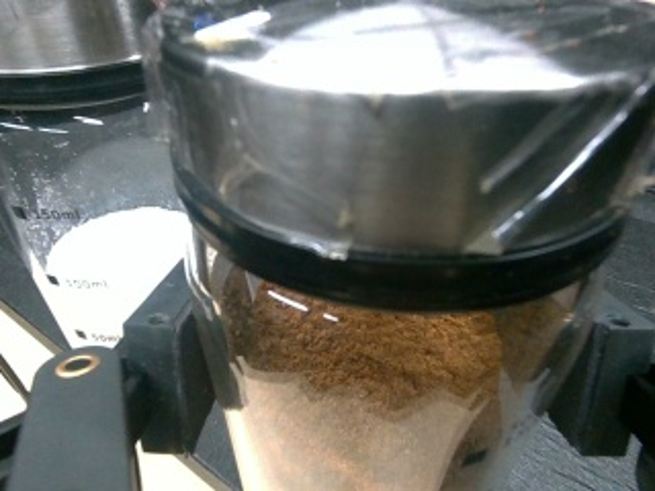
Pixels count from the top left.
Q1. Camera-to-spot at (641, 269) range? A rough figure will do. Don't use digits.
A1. Nineteen centimetres

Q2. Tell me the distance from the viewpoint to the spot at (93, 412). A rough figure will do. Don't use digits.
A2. Six centimetres

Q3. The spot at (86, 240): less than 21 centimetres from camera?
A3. Yes

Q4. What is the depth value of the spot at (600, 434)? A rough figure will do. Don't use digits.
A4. Eight centimetres

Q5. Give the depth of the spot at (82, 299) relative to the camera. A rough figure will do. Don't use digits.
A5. Twelve centimetres

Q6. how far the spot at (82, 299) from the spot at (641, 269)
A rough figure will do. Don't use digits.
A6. Twenty-two centimetres

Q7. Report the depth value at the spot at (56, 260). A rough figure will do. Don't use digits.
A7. Twelve centimetres

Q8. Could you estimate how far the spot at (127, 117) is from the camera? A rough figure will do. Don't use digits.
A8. Eleven centimetres

